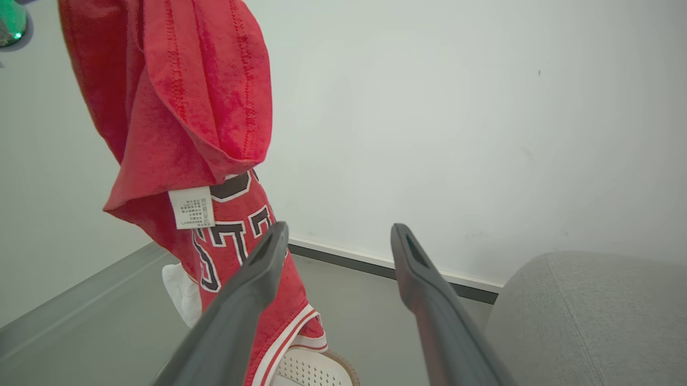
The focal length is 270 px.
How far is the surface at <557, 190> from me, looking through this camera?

Somewhere near 56.6 centimetres.

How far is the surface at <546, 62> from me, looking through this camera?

Somewhere near 48.4 centimetres.

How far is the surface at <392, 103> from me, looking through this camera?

Somewhere near 62.2 centimetres.

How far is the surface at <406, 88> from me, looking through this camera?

Somewhere near 59.9 centimetres.

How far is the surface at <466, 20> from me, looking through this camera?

Somewhere near 50.5 centimetres.

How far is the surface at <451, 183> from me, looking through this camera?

Somewhere near 64.8 centimetres.

